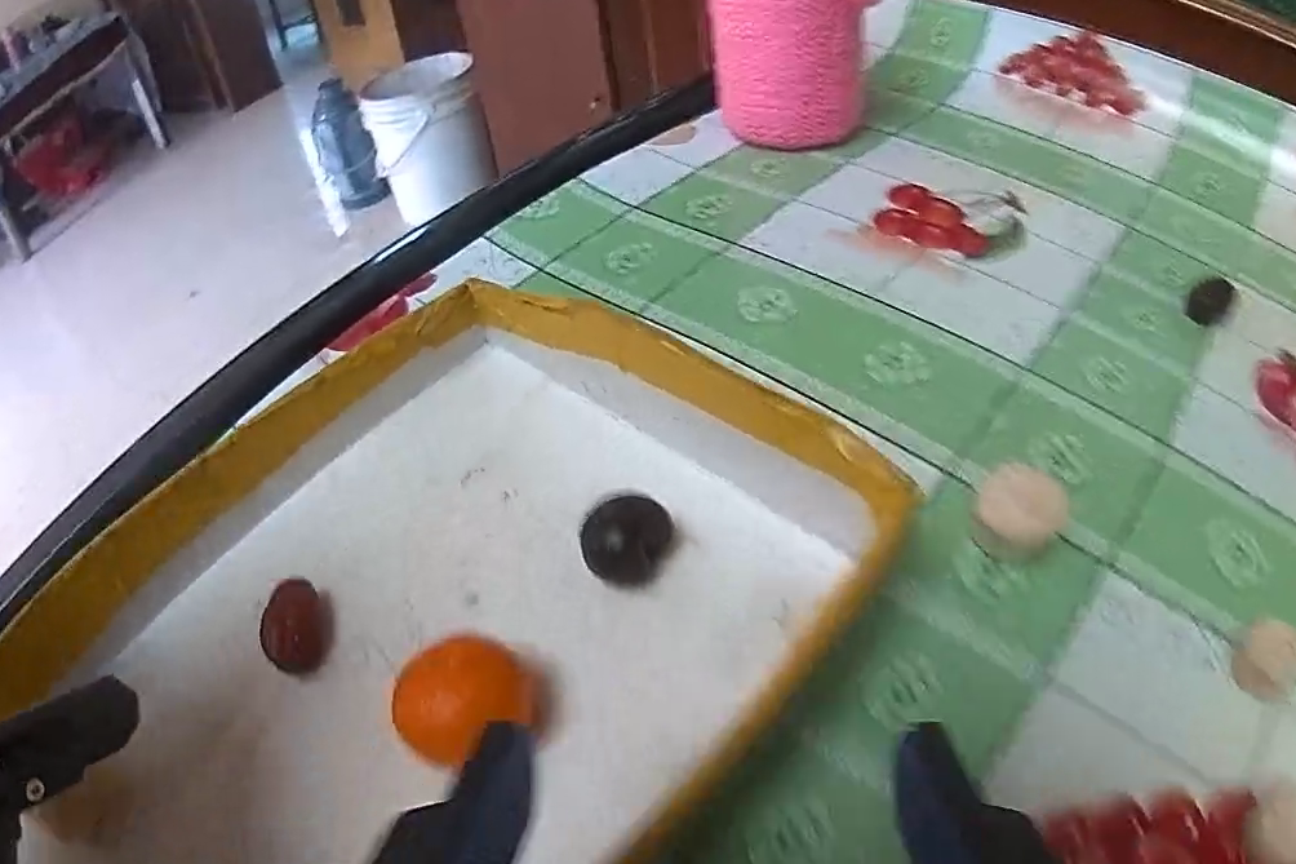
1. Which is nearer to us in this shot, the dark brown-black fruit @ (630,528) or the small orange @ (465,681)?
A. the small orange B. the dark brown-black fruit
A. the small orange
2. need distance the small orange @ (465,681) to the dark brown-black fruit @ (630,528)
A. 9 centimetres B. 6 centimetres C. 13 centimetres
B. 6 centimetres
